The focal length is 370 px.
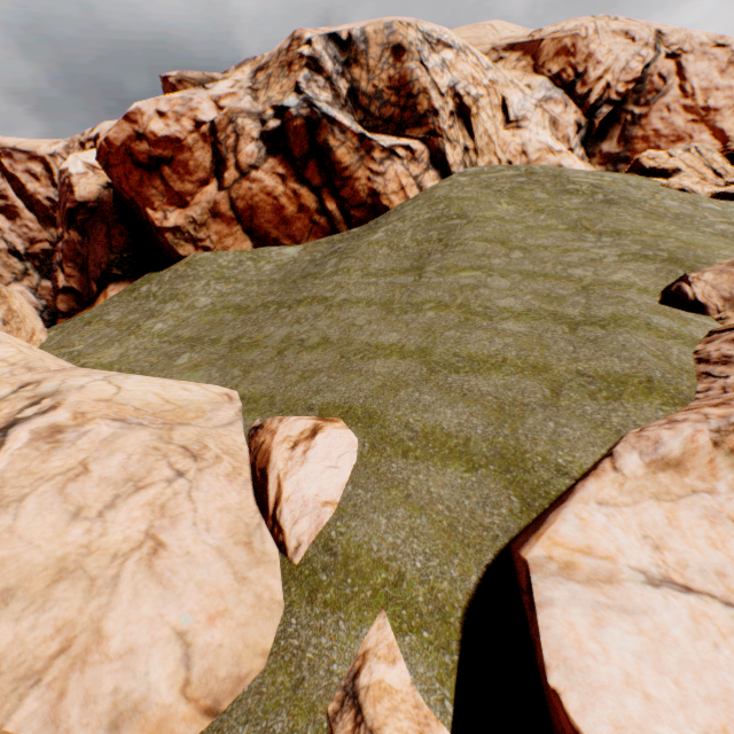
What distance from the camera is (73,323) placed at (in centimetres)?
2527

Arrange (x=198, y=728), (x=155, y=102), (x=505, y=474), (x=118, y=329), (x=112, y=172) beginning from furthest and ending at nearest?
(x=112, y=172), (x=155, y=102), (x=118, y=329), (x=505, y=474), (x=198, y=728)

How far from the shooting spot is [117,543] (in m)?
5.87

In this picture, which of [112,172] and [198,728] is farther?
[112,172]

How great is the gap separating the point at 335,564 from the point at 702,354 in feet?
31.3

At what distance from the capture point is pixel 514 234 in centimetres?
1761

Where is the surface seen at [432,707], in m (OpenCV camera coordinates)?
(0.75, 3.86, 4.17)

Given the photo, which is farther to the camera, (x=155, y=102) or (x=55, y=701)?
(x=155, y=102)

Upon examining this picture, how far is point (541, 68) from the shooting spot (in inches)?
1532

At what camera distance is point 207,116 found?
2700 centimetres

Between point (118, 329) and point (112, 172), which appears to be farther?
point (112, 172)

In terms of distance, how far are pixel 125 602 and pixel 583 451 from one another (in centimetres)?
778

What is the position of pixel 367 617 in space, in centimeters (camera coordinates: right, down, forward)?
(1, 343, 503)

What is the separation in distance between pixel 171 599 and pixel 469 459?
5.40m

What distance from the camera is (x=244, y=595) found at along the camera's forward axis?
17.9 ft

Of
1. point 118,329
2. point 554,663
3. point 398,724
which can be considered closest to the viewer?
point 554,663

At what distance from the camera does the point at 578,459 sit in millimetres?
6637

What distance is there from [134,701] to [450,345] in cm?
944

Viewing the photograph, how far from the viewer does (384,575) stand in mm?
5504

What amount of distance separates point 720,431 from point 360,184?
25626 mm

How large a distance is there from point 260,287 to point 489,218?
44.0 ft

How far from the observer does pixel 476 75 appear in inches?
1176

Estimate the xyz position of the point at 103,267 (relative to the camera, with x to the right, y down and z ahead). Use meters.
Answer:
(-22.41, -8.45, 31.25)
